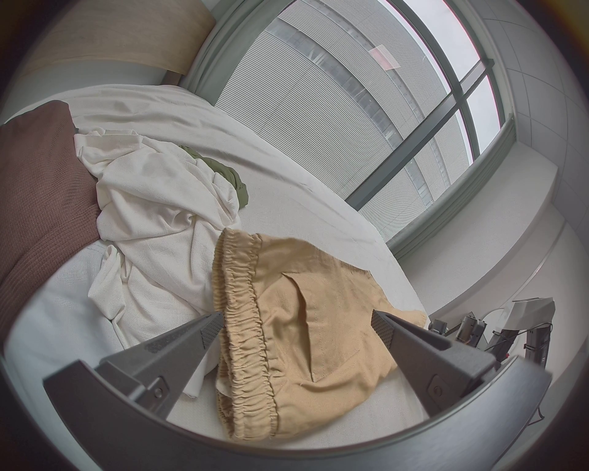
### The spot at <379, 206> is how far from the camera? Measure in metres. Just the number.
1.39

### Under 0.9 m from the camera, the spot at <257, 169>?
Yes

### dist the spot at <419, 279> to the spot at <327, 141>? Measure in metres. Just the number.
1.77

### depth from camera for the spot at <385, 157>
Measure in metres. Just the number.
1.19

